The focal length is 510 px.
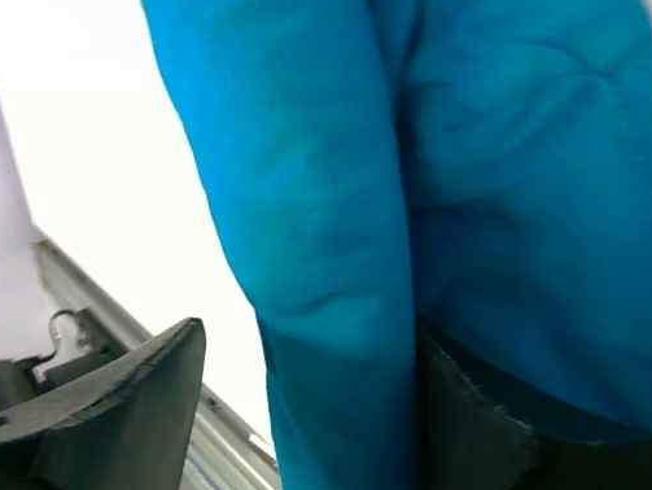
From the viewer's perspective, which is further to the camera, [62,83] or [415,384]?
[62,83]

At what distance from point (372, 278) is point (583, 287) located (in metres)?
0.048

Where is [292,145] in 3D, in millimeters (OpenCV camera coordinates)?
(-7, -21, 108)

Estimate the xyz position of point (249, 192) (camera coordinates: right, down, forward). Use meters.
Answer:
(-0.017, -0.011, 0.113)

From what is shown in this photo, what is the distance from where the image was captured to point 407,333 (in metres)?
0.118

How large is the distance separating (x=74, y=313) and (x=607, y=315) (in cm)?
50.5

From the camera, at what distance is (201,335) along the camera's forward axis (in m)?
0.149

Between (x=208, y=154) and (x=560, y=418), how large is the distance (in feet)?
0.284

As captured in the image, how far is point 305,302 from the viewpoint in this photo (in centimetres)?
11.6

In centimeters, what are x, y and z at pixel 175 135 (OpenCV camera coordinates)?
(-7.8, -5.7, 26.8)

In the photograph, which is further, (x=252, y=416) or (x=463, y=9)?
(x=252, y=416)

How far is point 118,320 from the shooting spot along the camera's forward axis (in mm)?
443

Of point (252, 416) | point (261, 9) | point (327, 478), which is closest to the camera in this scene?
point (261, 9)

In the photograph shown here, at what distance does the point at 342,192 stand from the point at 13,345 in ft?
2.467

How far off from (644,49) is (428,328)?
2.89 inches

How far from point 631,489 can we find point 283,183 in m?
0.082

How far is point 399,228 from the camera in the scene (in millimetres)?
117

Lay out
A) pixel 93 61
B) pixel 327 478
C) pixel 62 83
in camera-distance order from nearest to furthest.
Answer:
pixel 327 478 < pixel 93 61 < pixel 62 83

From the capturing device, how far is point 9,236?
0.654m

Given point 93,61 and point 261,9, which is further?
point 93,61

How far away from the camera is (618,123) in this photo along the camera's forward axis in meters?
0.103

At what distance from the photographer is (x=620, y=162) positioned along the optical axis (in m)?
0.104

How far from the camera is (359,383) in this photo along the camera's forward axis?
0.381 ft
